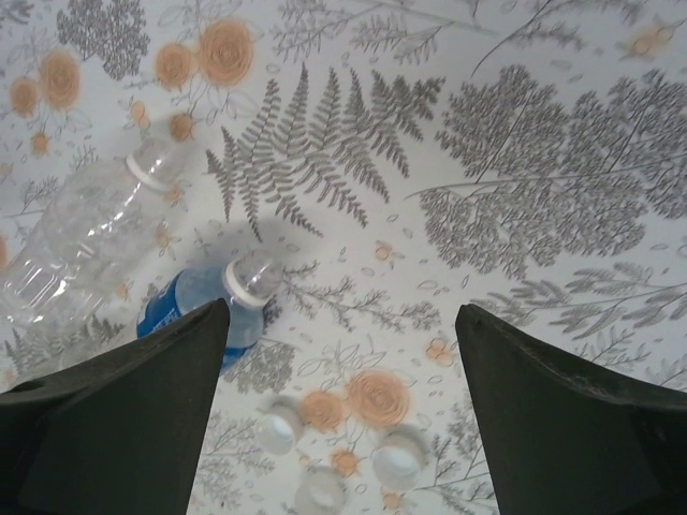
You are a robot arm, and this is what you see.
Prompt: Taking rightward in the camera view as positive, is the sideways position of the blue bottle at pixel <247, 283> minus that of the gripper positive or negative?
Response: negative

Prompt: Turn the image a quarter turn counterclockwise. Which of the blue bottle at pixel <247, 283> or the white cap at pixel <320, 496> would then be further left?
Response: the blue bottle

